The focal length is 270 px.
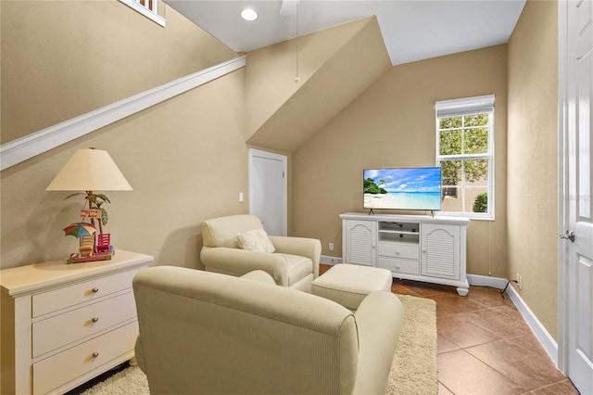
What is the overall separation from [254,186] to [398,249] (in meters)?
2.10

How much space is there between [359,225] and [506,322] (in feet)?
5.80

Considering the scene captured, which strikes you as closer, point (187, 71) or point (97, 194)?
point (97, 194)

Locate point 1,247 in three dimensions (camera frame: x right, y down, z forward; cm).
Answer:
(-177, 30, 160)

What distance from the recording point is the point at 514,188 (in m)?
2.94

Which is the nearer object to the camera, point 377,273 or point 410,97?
point 377,273

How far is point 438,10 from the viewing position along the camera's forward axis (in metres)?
2.72

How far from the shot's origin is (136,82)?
8.04 ft

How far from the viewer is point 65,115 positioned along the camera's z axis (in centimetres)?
194

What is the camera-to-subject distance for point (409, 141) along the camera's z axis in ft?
12.5

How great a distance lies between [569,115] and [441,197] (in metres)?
1.87

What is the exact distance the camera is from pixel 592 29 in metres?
1.50

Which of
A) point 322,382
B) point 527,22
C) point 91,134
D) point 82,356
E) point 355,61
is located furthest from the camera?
point 355,61

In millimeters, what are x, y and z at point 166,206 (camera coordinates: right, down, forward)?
(-1259, 85, 2580)

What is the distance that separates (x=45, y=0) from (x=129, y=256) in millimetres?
1885

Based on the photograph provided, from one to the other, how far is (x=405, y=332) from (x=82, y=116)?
306 centimetres

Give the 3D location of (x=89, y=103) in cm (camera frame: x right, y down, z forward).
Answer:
(-161, -73, 208)

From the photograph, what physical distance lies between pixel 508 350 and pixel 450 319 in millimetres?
509

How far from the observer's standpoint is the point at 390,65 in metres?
3.90

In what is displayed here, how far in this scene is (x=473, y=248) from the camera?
3486mm

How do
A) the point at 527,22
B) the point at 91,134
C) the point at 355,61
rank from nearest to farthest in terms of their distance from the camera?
1. the point at 91,134
2. the point at 527,22
3. the point at 355,61

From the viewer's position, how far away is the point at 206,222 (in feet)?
9.00

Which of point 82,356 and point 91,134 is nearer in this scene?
point 82,356
